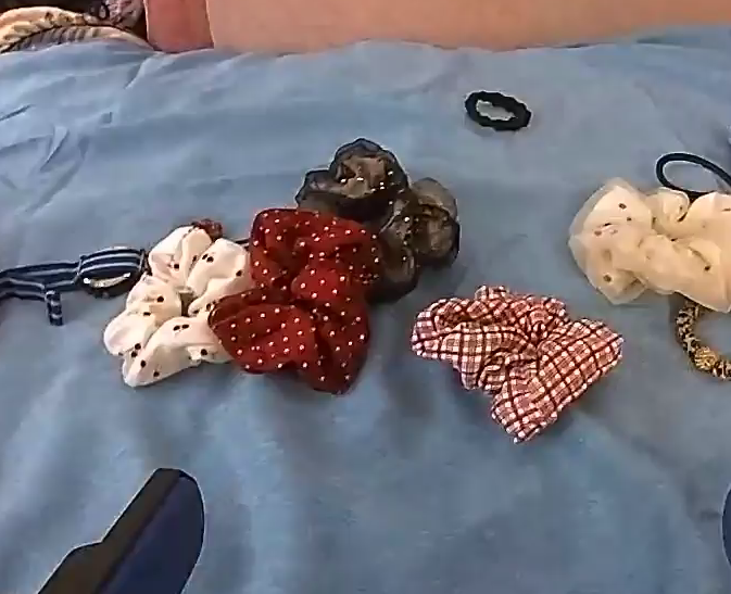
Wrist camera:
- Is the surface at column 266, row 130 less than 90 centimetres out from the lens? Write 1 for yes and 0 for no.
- 1
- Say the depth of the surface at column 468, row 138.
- Around 49.8 centimetres.
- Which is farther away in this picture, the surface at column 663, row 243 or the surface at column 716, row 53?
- The surface at column 716, row 53 is deeper.
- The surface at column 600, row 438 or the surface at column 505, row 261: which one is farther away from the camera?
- I think the surface at column 505, row 261.
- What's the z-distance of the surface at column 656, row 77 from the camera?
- I'd estimate 56.5 centimetres.
